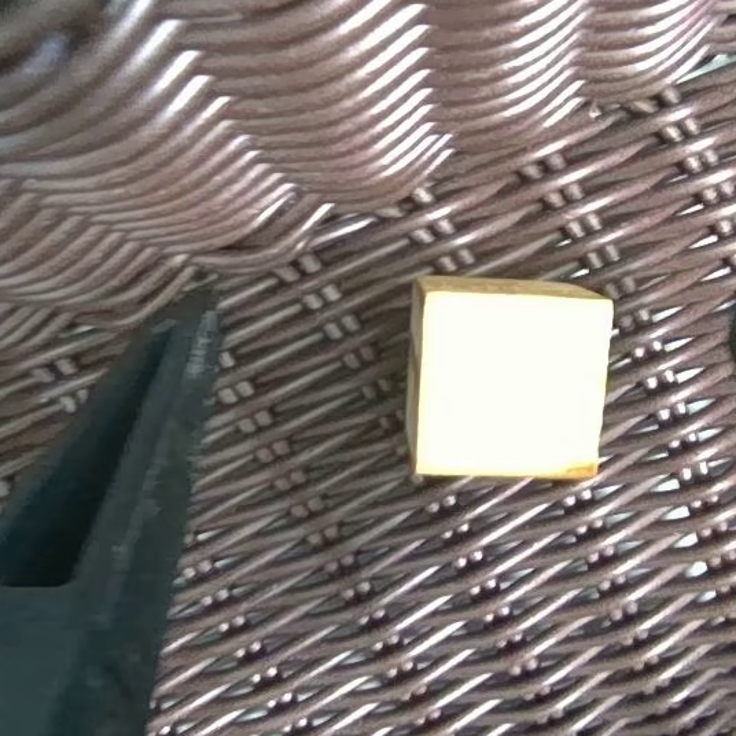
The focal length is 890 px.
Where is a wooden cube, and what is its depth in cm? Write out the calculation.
Location: (507, 386)
Endpoints: (504, 477), (513, 280)
Size in pixels = sqrt((513 - 504)^2 + (477 - 280)^2) = 197 px
Real size ≈ 2.7 cm
Distance = focal length * real size / size in pixels = 890 * 2.7 / 197 = 12.2 cm
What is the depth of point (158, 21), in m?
0.071
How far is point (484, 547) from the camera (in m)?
0.158
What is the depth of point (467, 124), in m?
0.124
